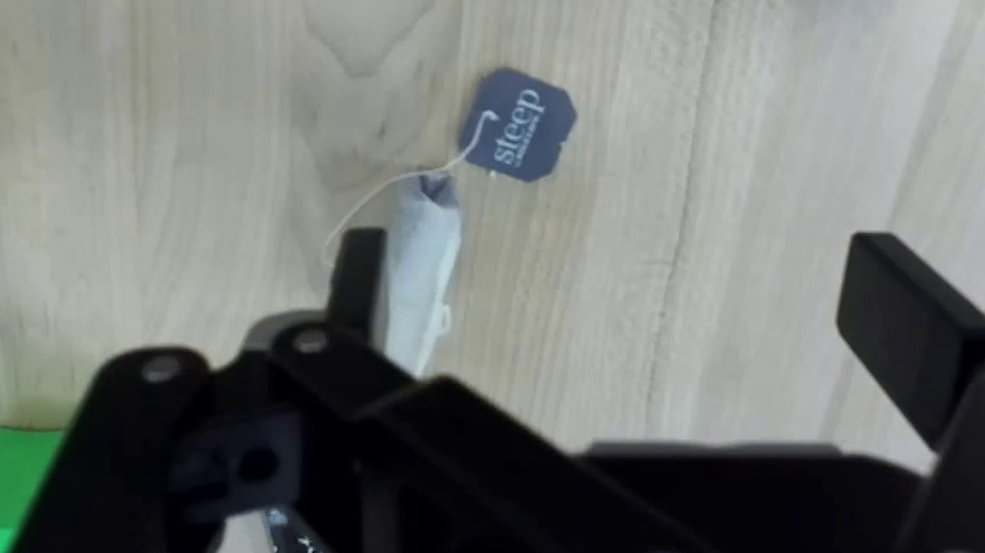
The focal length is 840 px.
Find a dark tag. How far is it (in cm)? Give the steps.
Location: (524, 136)
Edges: (500, 172), (536, 79)
Size in the image = sqrt((536 - 500)^2 + (172 - 79)^2) = 100 px
Physical size ≈ 2.7 cm
Depth = focal length * physical size / size in the image = 840 * 2.7 / 100 = 22.7 cm
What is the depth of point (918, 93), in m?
0.226
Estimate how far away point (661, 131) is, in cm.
22.8
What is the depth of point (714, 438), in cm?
26.8
